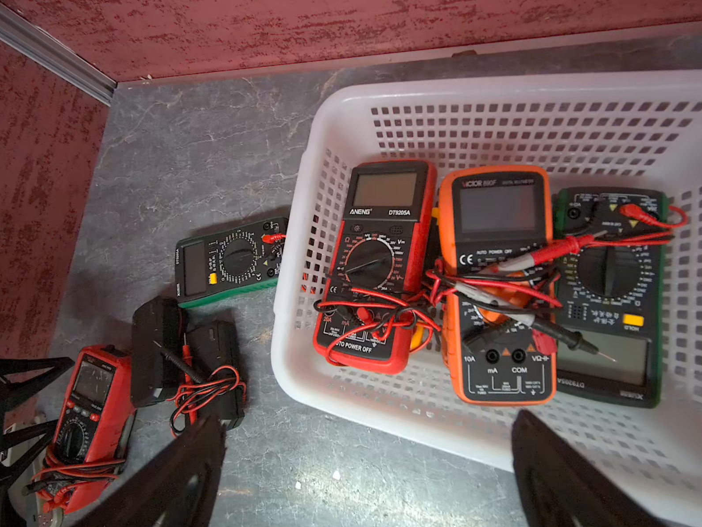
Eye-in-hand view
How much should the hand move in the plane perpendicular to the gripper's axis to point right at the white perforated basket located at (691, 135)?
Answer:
right by 25.6 cm; up by 6.5 cm
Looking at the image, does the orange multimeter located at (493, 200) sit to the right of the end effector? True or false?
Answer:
true
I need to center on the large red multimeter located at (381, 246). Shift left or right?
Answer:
right
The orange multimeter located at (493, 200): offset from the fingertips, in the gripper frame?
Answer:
right by 10.0 cm; up by 2.3 cm; forward by 16.5 cm
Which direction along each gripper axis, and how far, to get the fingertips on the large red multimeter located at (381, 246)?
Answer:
right by 1.5 cm; down by 2.3 cm; forward by 18.6 cm
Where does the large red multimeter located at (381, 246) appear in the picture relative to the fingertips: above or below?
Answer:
above
